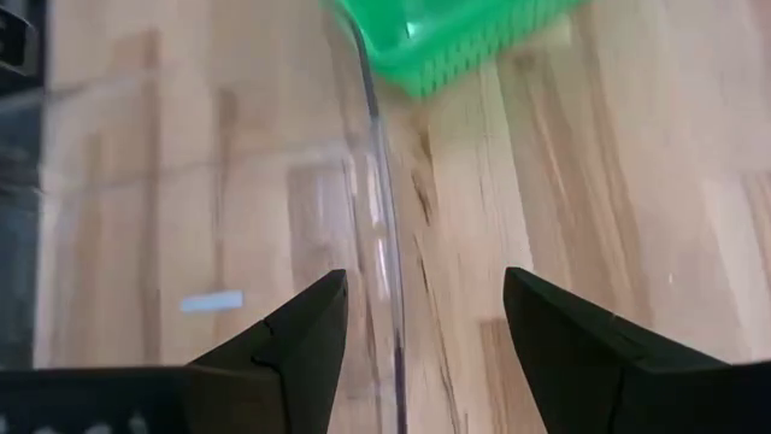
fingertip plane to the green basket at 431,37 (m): 0.108
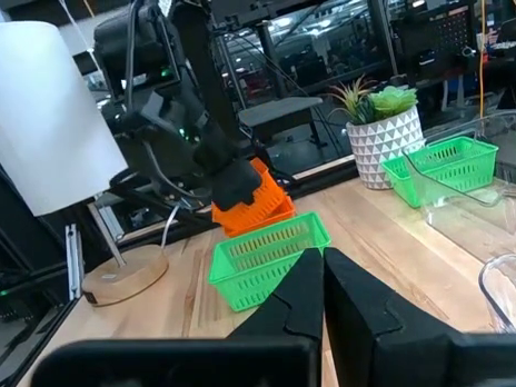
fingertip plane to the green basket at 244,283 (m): 0.266
